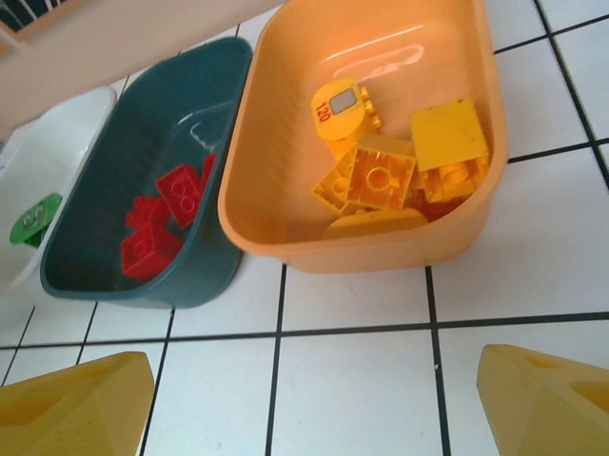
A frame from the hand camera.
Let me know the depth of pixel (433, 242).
Looks like 0.173m.
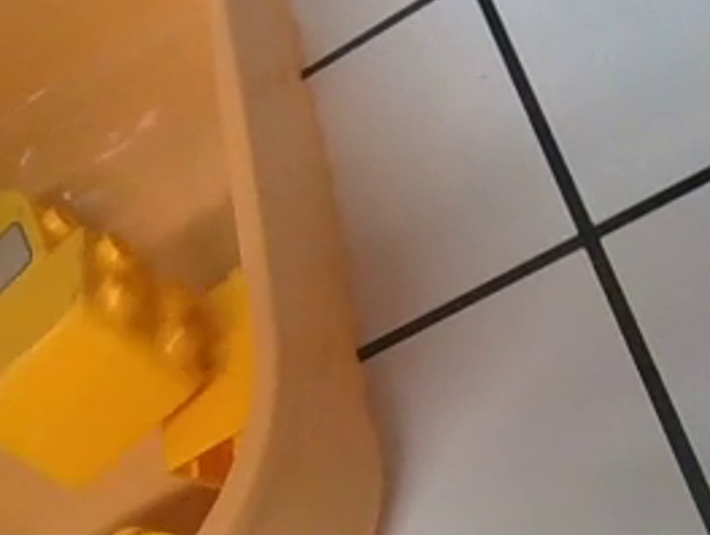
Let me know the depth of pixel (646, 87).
Looks like 0.259m.
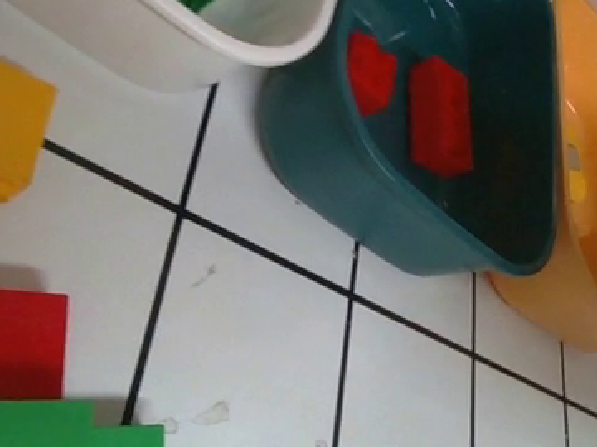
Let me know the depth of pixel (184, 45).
Looks like 0.221m.
